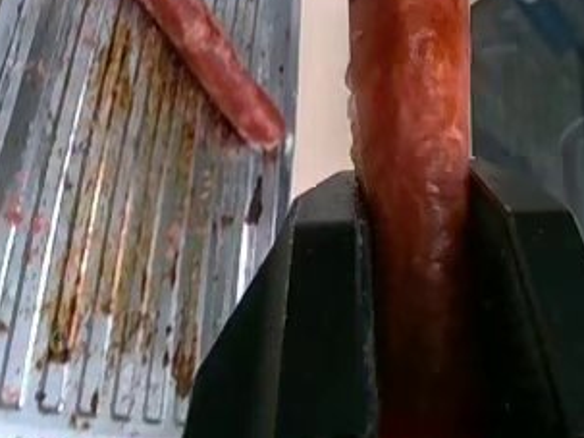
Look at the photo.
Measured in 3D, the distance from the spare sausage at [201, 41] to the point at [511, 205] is 198 millimeters.
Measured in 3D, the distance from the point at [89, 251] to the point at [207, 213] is 51 millimeters.
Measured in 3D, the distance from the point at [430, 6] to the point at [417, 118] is 15 millimeters.
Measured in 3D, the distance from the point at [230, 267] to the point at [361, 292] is 215 millimeters.
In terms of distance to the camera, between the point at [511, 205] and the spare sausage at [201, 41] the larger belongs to the spare sausage at [201, 41].
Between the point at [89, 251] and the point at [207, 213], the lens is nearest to the point at [89, 251].
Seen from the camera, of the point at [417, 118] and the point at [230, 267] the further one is the point at [230, 267].
